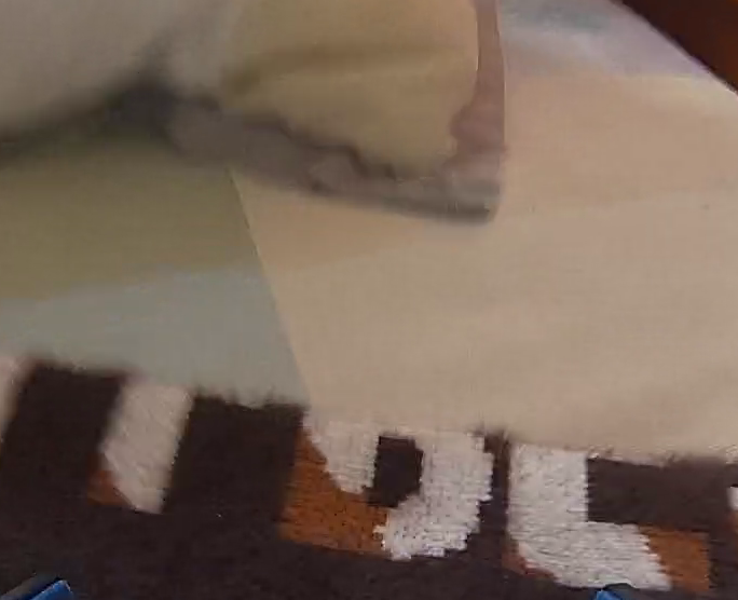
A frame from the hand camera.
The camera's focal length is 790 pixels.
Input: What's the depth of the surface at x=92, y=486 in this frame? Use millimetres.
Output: 182 millimetres
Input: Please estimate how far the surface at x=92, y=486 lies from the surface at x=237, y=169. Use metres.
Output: 0.157 metres
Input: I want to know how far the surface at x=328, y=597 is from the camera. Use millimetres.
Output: 165 millimetres
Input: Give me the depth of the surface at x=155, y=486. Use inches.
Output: 7.3 inches
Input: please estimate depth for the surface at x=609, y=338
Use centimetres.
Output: 24.4 centimetres
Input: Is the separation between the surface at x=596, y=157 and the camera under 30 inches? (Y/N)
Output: Y
